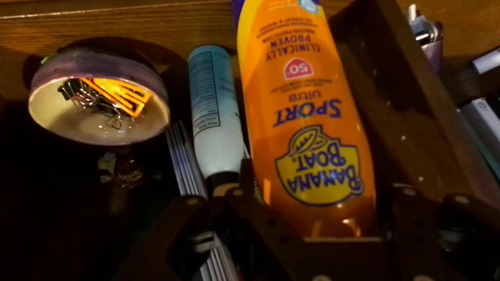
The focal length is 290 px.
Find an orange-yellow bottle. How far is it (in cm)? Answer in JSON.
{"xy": [311, 157], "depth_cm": 12.7}
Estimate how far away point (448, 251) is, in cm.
11.6
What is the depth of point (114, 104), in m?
0.252
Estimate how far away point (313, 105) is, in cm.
13.4
